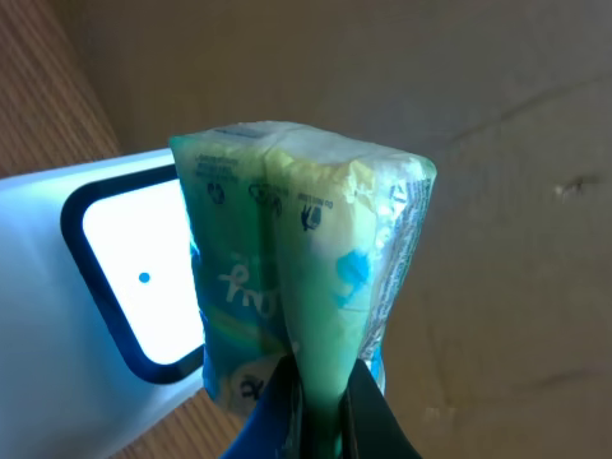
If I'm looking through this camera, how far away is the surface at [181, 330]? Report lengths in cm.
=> 14.6 cm
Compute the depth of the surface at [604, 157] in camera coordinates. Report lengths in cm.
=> 18.1 cm
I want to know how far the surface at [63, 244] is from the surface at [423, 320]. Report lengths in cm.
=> 17.6 cm
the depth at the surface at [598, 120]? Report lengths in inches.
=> 7.0 in
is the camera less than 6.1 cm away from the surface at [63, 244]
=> no
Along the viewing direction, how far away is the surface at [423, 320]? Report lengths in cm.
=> 22.6 cm
